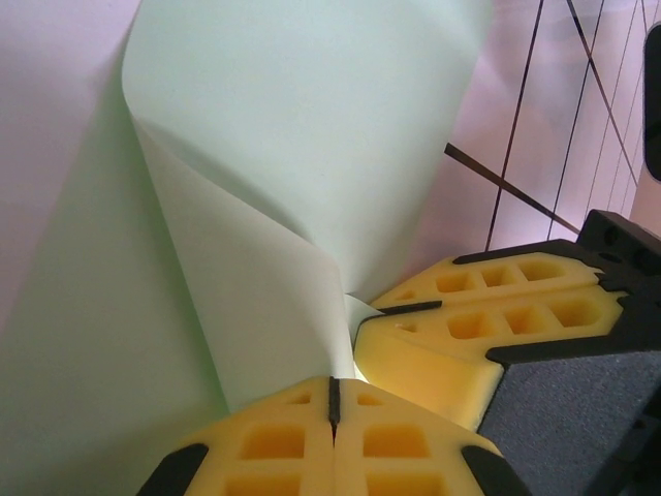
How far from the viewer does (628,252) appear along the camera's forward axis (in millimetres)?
125

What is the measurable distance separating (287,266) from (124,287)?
0.103 feet

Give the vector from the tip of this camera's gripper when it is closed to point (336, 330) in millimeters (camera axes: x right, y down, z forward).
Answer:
(0, -15, 4)

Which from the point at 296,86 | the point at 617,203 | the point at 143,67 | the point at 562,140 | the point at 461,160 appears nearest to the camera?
the point at 143,67

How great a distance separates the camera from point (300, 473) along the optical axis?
5.8cm

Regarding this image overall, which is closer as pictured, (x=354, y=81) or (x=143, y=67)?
(x=143, y=67)

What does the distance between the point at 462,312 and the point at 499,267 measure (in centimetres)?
2.5

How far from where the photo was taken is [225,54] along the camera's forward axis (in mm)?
72

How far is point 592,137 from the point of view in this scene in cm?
29.8

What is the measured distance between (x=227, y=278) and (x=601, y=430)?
89 millimetres

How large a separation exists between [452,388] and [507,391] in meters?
0.012

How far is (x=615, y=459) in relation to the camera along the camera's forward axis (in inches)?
3.77

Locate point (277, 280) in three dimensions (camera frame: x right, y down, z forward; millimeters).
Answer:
(-11, 6, 85)

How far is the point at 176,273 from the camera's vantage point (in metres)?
0.074

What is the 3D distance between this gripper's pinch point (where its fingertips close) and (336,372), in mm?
7

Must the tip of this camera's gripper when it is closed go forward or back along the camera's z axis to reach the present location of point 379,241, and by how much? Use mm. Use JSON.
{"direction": "forward", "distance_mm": 25}

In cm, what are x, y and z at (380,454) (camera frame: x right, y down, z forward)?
(0.9, 3.7, 7.3)

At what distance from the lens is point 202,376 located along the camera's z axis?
0.269 ft

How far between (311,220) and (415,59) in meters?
0.058

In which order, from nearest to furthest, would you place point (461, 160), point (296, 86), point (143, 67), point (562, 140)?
1. point (143, 67)
2. point (296, 86)
3. point (461, 160)
4. point (562, 140)

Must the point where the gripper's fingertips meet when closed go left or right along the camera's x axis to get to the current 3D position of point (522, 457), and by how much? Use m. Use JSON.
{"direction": "right", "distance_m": 0.045}

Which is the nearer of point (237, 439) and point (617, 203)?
point (237, 439)

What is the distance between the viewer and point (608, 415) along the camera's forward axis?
0.089 m

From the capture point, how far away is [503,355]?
8.8 centimetres

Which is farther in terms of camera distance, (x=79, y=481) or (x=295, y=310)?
(x=295, y=310)

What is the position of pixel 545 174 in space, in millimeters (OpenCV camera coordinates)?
(122, -43, 228)

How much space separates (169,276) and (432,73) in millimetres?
97
